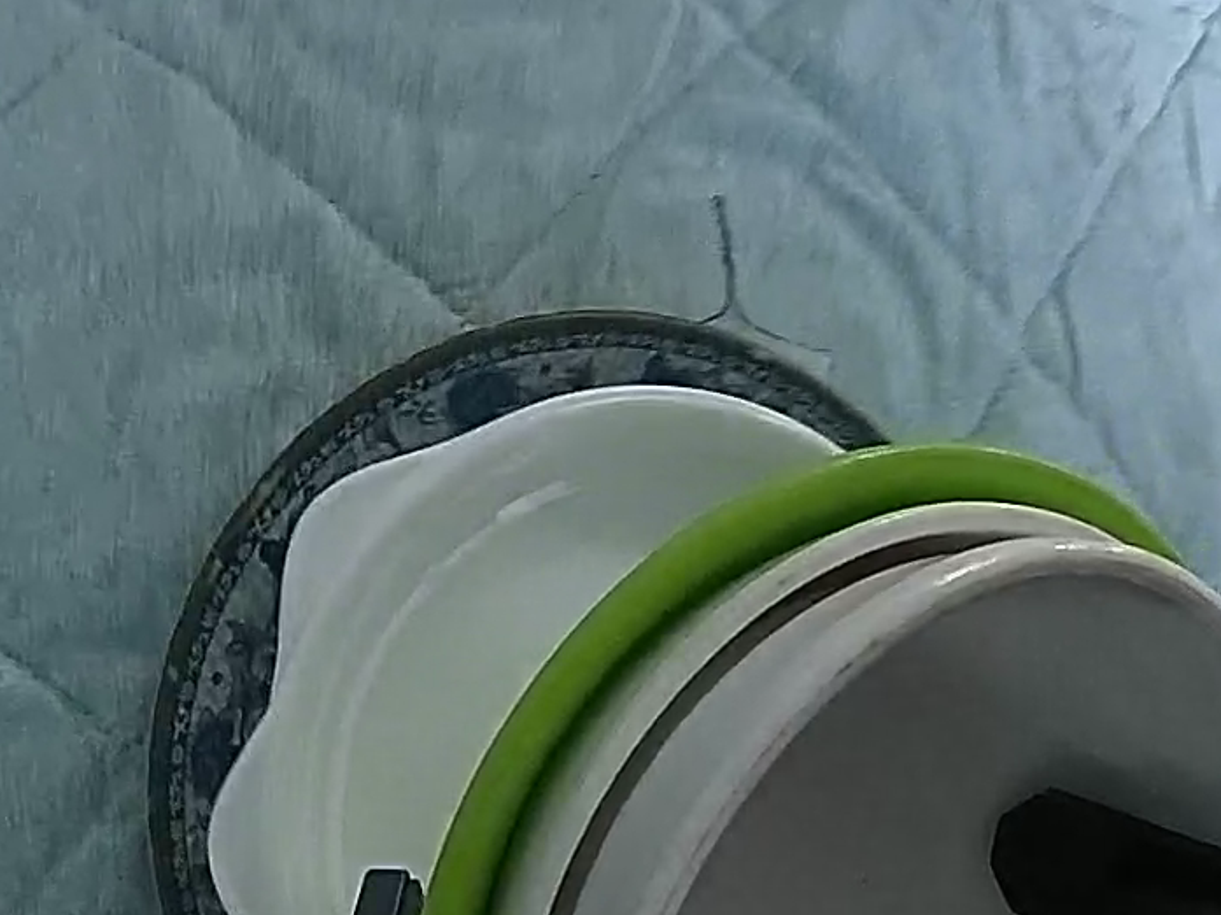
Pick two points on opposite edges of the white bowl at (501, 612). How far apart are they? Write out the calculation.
Real span ~ 11.0 cm
Edges: (208, 856), (658, 391)
Span in pixels = sqrt((658 - 208)**2 + (856 - 391)**2) = 647 px
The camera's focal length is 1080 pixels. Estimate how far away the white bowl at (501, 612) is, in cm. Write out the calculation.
Distance = focal length * real span / span in pixels = 1080 * 11.0 / 647 = 18.4 cm
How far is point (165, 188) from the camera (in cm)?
18.7
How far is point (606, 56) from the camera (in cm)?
21.7
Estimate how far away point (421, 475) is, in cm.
17.4
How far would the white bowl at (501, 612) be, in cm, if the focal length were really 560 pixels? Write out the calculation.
Distance = focal length * real span / span in pixels = 560 * 11.0 / 647 = 9.5 cm
